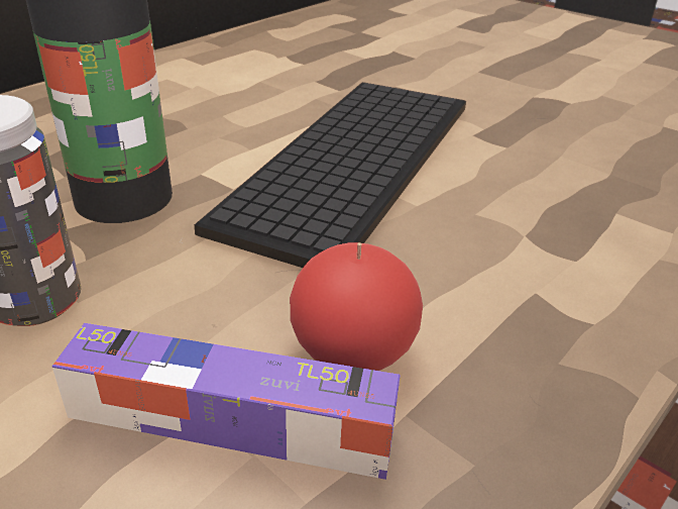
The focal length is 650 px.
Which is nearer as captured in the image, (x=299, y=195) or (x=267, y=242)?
(x=267, y=242)

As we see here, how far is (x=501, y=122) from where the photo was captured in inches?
29.19

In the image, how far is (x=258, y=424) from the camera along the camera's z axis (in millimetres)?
347

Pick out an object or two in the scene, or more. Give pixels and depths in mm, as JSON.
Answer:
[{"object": "jar", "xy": [5, 207], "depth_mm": 382}, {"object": "box", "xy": [231, 398], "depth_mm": 339}, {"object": "keyboard", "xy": [334, 176], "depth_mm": 594}]

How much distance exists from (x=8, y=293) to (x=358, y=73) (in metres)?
0.571

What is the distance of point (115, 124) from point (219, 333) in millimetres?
191

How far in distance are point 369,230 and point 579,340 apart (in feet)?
0.591

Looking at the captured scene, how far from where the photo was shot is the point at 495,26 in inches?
40.97

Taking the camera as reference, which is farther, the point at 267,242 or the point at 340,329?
the point at 267,242

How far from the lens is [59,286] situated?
433 mm

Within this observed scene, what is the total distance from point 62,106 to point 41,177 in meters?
0.123

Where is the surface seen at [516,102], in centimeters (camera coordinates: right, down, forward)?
(21.0, -18.0, 79.0)

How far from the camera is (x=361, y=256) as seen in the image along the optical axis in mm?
391

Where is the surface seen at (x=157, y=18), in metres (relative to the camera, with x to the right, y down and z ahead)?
(-0.278, -0.362, 0.985)

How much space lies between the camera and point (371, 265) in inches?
15.15

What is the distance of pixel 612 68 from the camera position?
89.5 centimetres

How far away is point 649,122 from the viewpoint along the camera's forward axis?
29.57 inches
